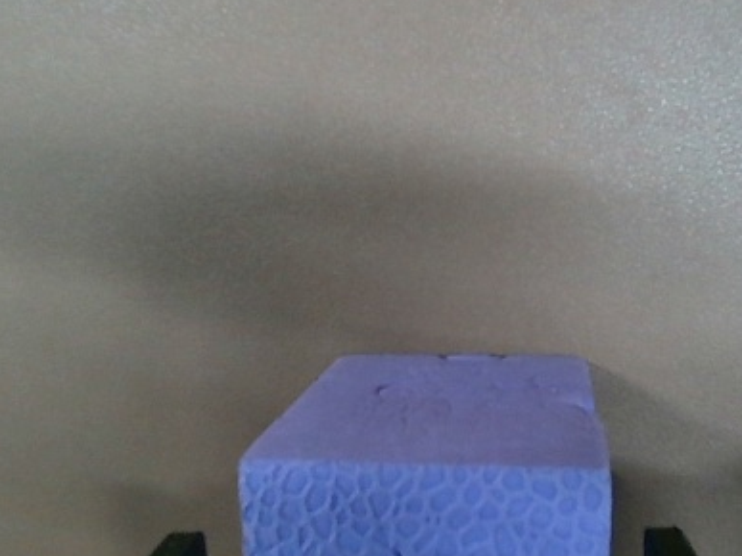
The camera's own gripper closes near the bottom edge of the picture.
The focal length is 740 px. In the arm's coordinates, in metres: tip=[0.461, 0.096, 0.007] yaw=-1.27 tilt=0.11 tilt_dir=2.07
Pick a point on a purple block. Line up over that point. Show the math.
Purple block: pixel (426, 497)
Where the gripper would land: (427, 539)
Gap right in the image ≈ 0.008 m
Gap up in the image ≈ 0.032 m
Image right, in the arm's axes = (cos(yaw), sin(yaw)) = (cos(-1.27), sin(-1.27)) = (0.296, -0.955)
Image up, in the arm's axes = (-sin(yaw), cos(yaw)) = (0.955, 0.296)
Move = gap right · image right + gap up · image up = 0.008 · (0.296, -0.955) + 0.032 · (0.955, 0.296) = (0.033, 0.002) m
Target = tip + move = (0.461, 0.096) + (0.033, 0.002) = (0.494, 0.098) m
Distance to move = √(0.033² + 0.002²) = 0.033 m
Lined up already (within 0.02 m)? 0.033 ≥ 0.02, so no
